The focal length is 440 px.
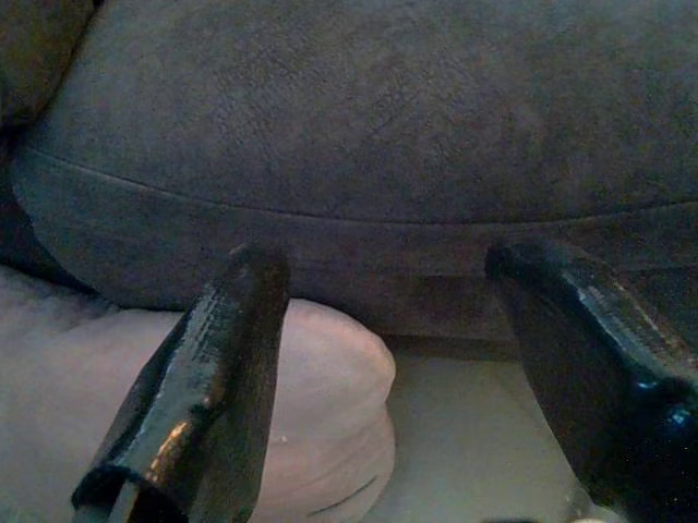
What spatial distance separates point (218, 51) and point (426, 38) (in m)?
0.126

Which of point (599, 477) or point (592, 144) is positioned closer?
point (599, 477)

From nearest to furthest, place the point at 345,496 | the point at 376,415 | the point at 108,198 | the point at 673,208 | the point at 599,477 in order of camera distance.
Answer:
the point at 599,477
the point at 673,208
the point at 108,198
the point at 376,415
the point at 345,496

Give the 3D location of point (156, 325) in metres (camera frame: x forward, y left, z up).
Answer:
(0.328, 0.143, -0.051)

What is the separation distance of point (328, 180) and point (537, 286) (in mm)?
178

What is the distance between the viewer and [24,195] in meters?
0.282

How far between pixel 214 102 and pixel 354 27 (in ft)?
0.311

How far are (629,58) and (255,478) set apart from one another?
28.1 cm

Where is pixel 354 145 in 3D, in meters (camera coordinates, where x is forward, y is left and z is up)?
(0.241, -0.004, 0.061)

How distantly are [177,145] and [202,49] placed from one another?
67mm

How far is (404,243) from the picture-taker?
0.253 meters

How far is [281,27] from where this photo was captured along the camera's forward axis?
0.877 ft

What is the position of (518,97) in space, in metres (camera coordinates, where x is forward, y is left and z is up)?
(0.236, -0.093, 0.087)

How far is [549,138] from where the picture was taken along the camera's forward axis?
0.232m

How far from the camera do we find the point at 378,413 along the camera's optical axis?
31.4cm

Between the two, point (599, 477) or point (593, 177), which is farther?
point (593, 177)

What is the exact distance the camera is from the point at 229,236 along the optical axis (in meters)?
0.267

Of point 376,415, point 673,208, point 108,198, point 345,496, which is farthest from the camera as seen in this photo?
point 345,496

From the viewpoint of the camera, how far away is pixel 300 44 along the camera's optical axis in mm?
262

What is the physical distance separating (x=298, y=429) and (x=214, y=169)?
7.13 inches

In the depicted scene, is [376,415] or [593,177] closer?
[593,177]

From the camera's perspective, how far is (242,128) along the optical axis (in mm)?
250

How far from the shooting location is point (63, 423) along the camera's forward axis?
318 mm
